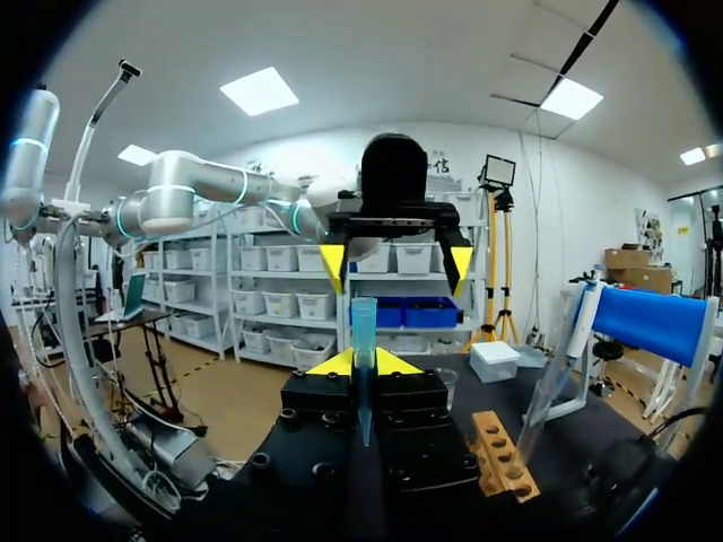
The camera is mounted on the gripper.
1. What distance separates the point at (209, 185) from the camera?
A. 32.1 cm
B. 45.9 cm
B. 45.9 cm
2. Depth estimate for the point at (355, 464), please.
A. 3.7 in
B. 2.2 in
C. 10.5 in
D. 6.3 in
C. 10.5 in
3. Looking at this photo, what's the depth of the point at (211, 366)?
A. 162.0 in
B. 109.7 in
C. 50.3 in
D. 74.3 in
D. 74.3 in
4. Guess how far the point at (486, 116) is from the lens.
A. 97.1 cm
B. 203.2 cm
B. 203.2 cm
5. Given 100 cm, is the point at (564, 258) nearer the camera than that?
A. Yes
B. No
B. No
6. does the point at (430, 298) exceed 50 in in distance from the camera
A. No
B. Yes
B. Yes
